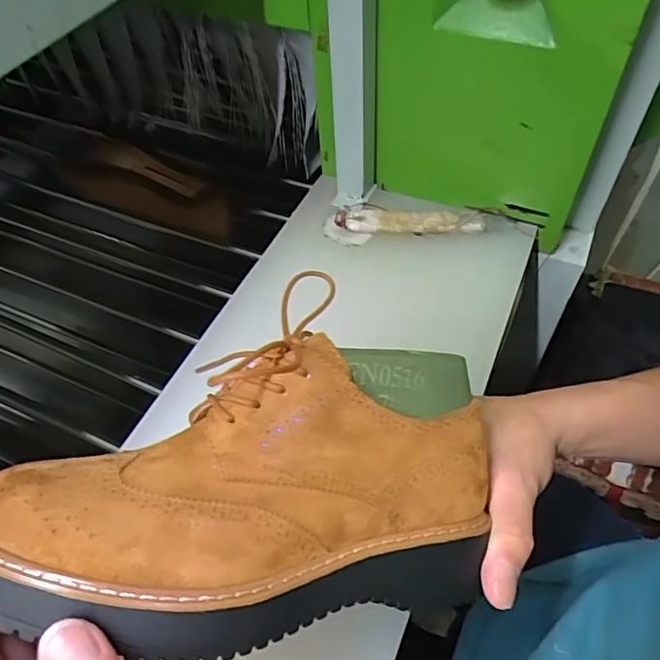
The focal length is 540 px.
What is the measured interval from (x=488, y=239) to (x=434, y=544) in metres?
0.341

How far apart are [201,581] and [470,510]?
0.450 feet

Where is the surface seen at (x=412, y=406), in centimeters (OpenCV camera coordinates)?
(4.2, 3.9, 27.5)

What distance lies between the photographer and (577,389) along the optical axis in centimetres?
37.0

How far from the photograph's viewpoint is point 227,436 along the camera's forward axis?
0.244 meters

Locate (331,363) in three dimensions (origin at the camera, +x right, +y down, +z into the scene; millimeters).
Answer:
(1, 16, 259)

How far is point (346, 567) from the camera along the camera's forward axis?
0.797 feet

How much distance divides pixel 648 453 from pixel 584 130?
0.293 meters

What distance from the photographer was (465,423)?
0.937ft

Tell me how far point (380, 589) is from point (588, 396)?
0.197m

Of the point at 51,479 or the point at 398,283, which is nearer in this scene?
the point at 51,479

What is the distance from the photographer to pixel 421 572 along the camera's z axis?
0.846ft

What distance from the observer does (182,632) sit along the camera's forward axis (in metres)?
0.205

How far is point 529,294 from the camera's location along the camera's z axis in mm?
630

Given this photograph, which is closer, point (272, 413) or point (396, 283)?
point (272, 413)

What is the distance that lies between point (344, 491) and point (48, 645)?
12.5cm

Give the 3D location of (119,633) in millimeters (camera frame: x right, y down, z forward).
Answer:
(-77, 112, 200)

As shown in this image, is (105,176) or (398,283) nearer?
(398,283)

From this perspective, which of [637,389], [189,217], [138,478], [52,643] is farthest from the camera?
[189,217]

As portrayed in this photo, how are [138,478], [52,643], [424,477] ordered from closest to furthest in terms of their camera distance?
[52,643], [138,478], [424,477]

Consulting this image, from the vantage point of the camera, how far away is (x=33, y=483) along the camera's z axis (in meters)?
0.224

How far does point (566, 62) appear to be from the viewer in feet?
1.384

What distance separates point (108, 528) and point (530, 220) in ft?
1.525
